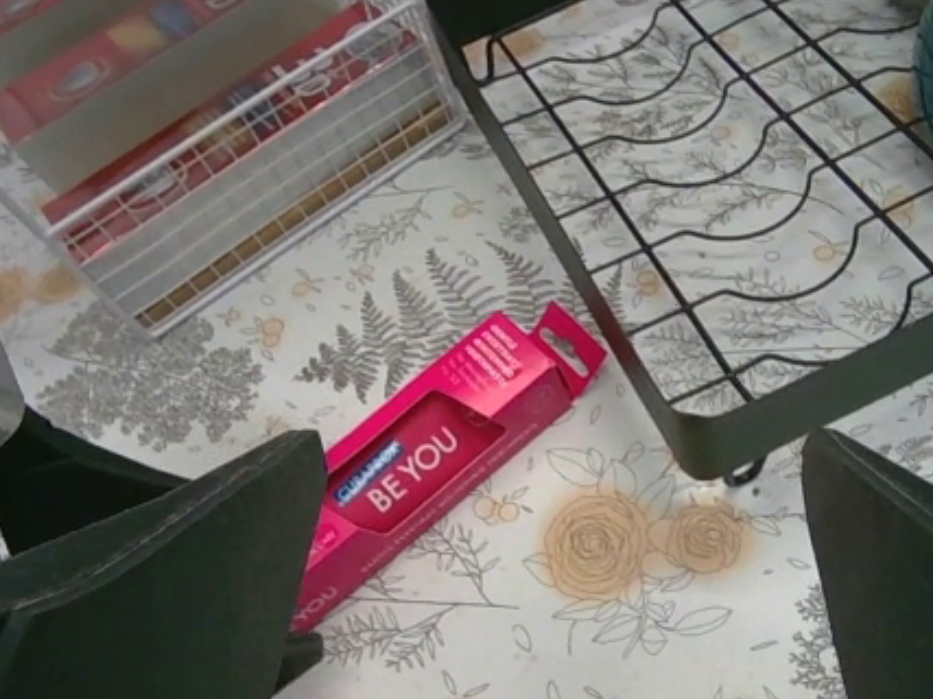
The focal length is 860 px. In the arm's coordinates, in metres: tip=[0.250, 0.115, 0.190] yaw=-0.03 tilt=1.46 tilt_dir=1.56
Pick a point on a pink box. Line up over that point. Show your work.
Pink box: pixel (505, 385)
Going straight down, the gripper lands at: (668, 679)
Gap right in the image ≈ -0.052 m
Gap up in the image ≈ 0.103 m
Image right, in the arm's axes = (cos(yaw), sin(yaw)) = (cos(-0.03), sin(-0.03)) = (1.000, -0.030)
Image up, in the arm's axes = (-sin(yaw), cos(yaw)) = (0.030, 1.000)
Move = gap right · image right + gap up · image up = -0.052 · (1.000, -0.030) + 0.103 · (0.030, 1.000) = (-0.049, 0.105) m
New position = tip + move = (0.250, 0.115) + (-0.049, 0.105) = (0.201, 0.220) m
Length of the move = √((-0.049)² + 0.105²) = 0.116 m
Lined up before the move (within 0.02 m)? 0.116 ≥ 0.02, so no
